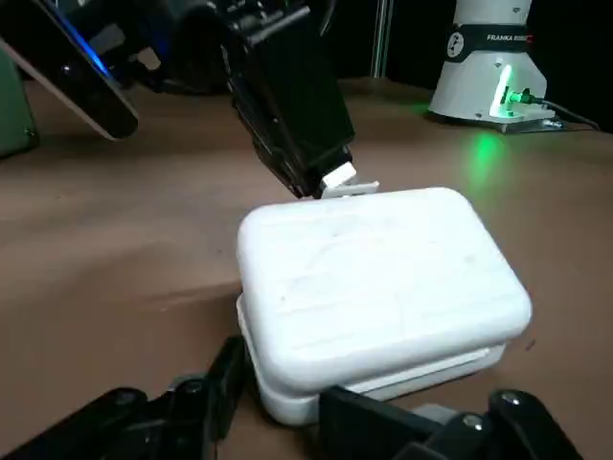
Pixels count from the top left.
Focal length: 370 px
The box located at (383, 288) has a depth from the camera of 5.5 inches.
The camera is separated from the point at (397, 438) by 3.9 inches.
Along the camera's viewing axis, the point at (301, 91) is 5.8 inches out.
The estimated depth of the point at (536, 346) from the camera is 7.1 inches.
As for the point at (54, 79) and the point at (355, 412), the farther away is the point at (54, 79).
